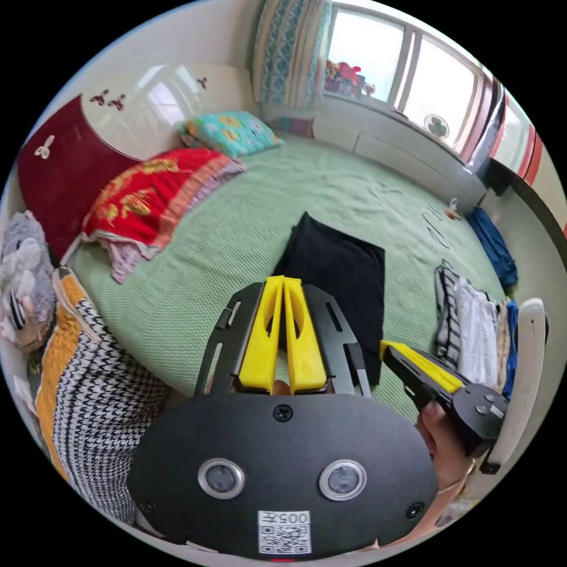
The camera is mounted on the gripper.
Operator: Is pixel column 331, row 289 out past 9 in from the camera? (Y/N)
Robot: Y.
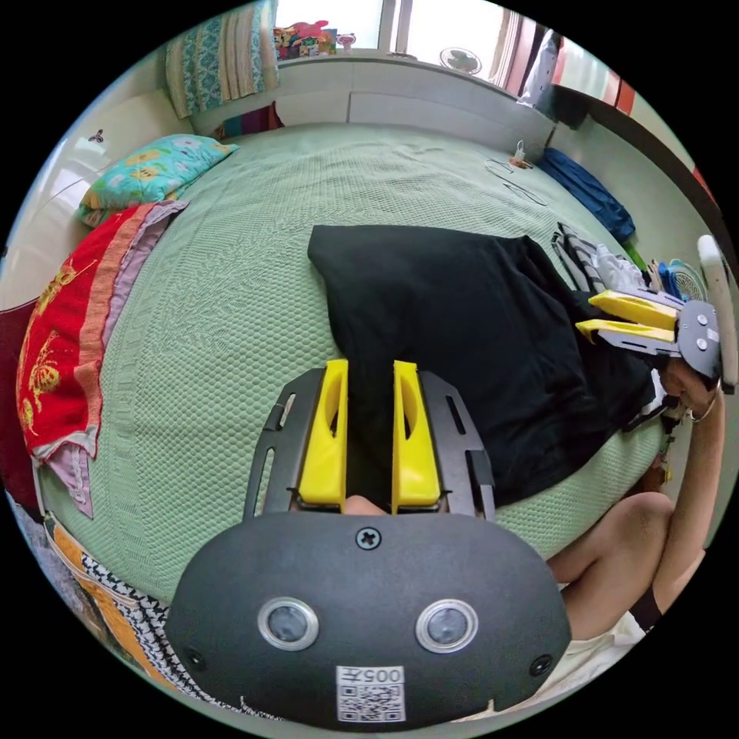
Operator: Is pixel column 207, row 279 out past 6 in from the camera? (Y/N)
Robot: Y.
